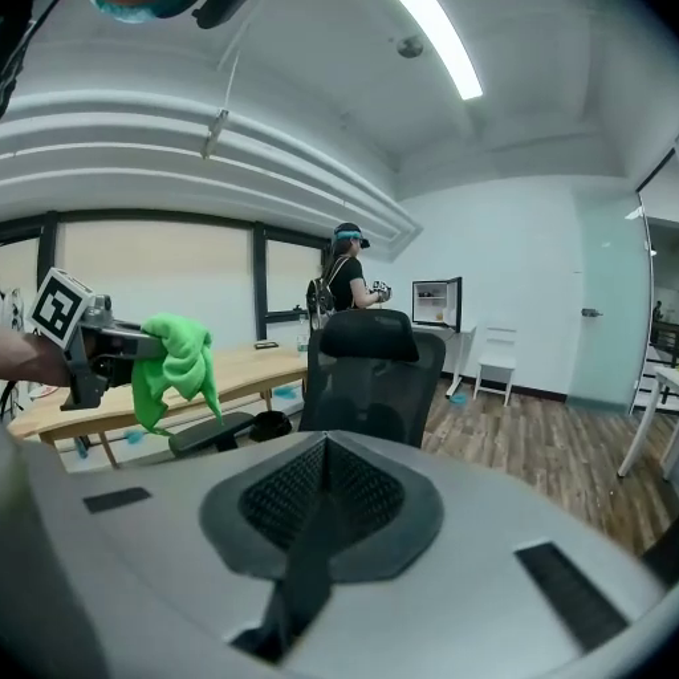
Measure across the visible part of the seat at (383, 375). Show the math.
Real span ≈ 48.0 cm
Edges: (308, 365), (436, 383)
Span in the image = √((436 − 308)² + (383 − 365)²) = 129 px
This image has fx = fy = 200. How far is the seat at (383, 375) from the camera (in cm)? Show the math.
Distance = focal length × real span ÷ span in the image = 200 × 48.0 ÷ 129 = 74.4 cm
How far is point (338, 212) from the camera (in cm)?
194.8
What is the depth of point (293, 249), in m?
2.04
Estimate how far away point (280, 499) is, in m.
0.07
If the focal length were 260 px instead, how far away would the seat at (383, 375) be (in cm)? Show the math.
Distance = focal length × real span ÷ span in the image = 260 × 48.0 ÷ 129 = 96.7 cm
